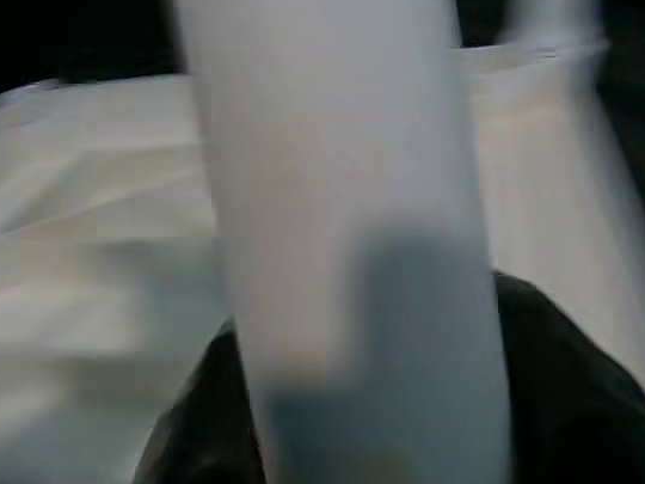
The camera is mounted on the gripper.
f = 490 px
### Estimate the distance from the camera to the surface at (186, 390). Measure in cm. Answer in a sentence.
I'd say 6 cm.

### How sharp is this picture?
Very blurry

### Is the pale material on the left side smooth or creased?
Creased

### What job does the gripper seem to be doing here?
Unclear, possibly handling pale sheet-like material

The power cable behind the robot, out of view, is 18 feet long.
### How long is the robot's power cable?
18 feet

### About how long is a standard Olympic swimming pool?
An Olympic swimming pool is 50 metres long.

### distance from camera to the spot at (338, 231) in cm? Answer in a sentence.
It's 6 cm away.

### Could you estimate how far the surface at (335, 304) is from the camera in cm? Tell me briefly.
Maybe 6 cm.

### How far are the spot at (338, 231) and the surface at (388, 383) from each other in cm? Answer in a sentence.
It comes to 2 cm.

